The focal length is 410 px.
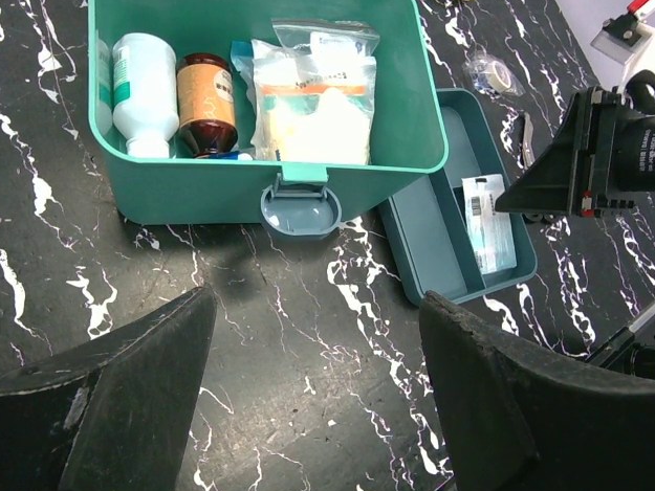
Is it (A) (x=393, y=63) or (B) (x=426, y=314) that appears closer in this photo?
(B) (x=426, y=314)

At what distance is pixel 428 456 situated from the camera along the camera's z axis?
13.87 inches

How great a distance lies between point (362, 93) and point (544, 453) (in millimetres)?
290

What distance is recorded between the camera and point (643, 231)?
22.01 inches

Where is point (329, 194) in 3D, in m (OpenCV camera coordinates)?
(0.001, -0.031, 0.247)

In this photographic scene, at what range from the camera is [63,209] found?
28.9 centimetres

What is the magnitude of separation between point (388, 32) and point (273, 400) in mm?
303

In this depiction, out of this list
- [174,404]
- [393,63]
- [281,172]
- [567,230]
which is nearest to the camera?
[174,404]

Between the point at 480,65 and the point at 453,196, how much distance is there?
196 millimetres

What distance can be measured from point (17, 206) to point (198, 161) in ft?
0.55

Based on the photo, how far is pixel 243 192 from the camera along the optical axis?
10.19 inches

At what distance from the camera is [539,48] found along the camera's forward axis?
57.0cm

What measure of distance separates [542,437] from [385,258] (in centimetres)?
31.9

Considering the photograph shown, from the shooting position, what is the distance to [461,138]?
0.46 m

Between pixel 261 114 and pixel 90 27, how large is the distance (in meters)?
0.12

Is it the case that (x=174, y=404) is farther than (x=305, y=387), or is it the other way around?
(x=305, y=387)

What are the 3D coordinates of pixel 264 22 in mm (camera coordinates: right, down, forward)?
(-49, -175, 320)

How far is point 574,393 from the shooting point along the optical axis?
5.9 centimetres

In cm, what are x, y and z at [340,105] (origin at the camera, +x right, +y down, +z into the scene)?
(0.9, -10.5, 30.8)

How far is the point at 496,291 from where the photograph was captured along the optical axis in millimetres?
429

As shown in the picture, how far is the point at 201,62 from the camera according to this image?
31.1 cm

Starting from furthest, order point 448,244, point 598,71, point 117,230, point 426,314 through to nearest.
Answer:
1. point 598,71
2. point 448,244
3. point 117,230
4. point 426,314

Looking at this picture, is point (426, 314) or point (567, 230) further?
point (567, 230)
